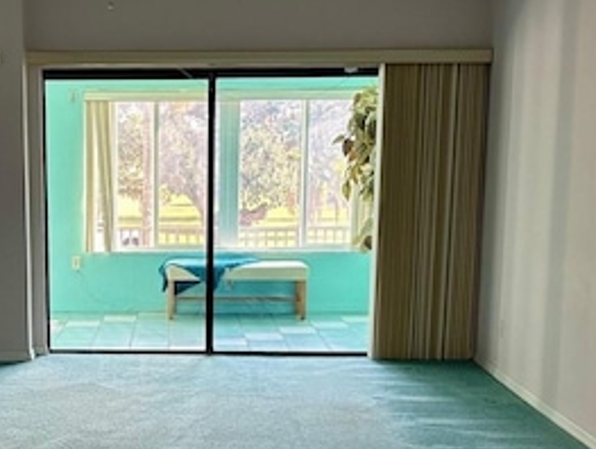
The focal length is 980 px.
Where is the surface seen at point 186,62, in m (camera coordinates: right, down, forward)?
(-0.76, -1.09, 6.71)

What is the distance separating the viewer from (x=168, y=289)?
8555 millimetres

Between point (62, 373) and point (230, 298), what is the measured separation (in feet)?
9.65

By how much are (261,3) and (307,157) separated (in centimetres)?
286

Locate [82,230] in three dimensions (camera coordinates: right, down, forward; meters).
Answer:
(-2.02, 0.04, 9.07)

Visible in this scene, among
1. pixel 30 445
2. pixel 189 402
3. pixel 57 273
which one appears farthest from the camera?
pixel 57 273

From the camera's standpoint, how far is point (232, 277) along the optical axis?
349 inches

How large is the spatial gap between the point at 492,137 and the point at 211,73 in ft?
6.34

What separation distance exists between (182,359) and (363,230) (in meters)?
2.45

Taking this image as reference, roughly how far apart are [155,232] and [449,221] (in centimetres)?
328

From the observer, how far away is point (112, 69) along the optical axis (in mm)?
6798

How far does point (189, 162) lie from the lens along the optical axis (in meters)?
9.27

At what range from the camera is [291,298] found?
9193 mm

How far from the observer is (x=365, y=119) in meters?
8.06

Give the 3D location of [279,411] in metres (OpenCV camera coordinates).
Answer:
(-0.10, 1.04, 5.44)

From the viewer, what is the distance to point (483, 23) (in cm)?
700

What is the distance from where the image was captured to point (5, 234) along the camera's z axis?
650cm

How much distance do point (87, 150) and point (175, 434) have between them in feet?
15.8

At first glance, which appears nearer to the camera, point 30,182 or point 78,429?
point 78,429

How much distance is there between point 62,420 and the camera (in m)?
5.07

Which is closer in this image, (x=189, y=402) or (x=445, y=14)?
(x=189, y=402)

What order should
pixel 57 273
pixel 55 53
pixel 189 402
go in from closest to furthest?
pixel 189 402 → pixel 55 53 → pixel 57 273
